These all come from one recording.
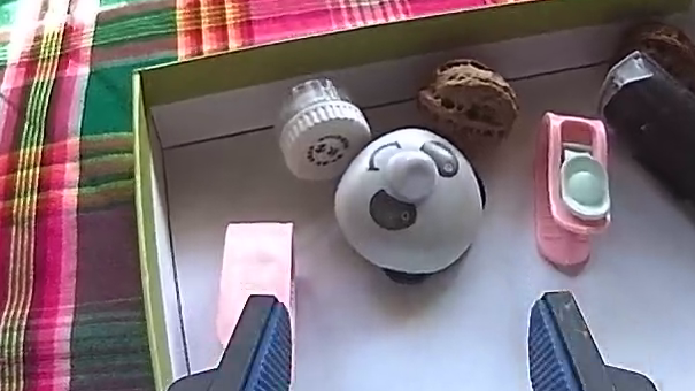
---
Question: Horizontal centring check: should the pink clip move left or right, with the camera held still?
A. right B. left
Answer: B

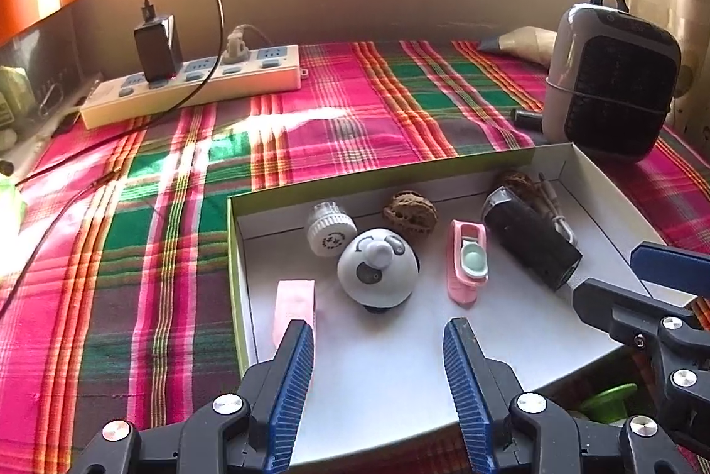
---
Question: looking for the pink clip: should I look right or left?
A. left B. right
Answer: B

